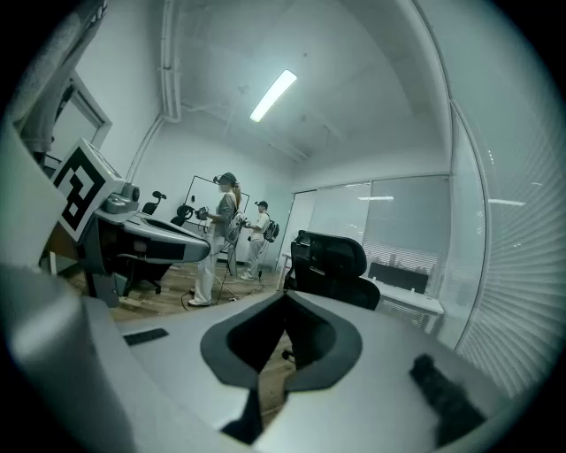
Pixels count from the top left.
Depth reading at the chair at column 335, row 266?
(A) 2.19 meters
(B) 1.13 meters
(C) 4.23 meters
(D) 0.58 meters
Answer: D
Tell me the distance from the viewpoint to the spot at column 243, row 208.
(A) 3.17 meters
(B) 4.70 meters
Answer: A
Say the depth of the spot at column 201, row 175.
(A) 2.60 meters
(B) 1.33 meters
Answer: A
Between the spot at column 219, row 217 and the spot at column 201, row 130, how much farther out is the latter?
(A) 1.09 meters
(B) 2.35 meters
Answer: A
